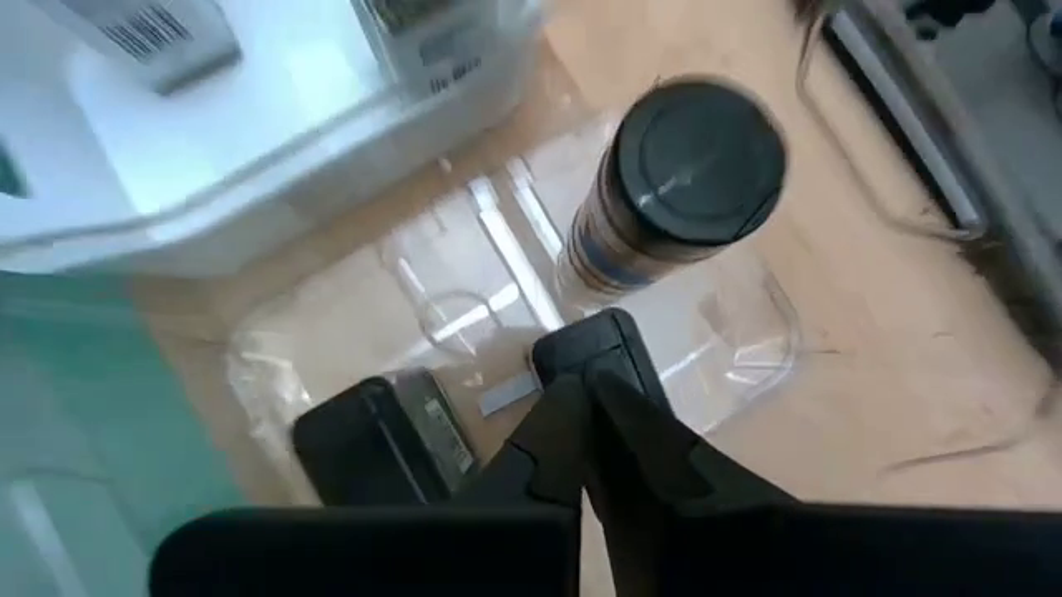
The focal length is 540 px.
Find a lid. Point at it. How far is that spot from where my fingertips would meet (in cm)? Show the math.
Where the fingertips would meet: at (586, 392), depth ≈ 10.9 cm
Lid: at (699, 150), depth ≈ 13.4 cm
Ahead = object depth − fingertip depth = 13.4 − 10.9 = 2.5 cm
Right of the fingertips ≈ 3.1 cm
Down from the fingertips ≈ -5.6 cm
Distance = √(ahead² + right² + down²) = √(2.5² + 3.1² + (-5.6)²) = 6.9 cm
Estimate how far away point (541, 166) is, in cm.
24.5
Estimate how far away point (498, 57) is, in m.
0.182
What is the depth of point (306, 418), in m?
0.147
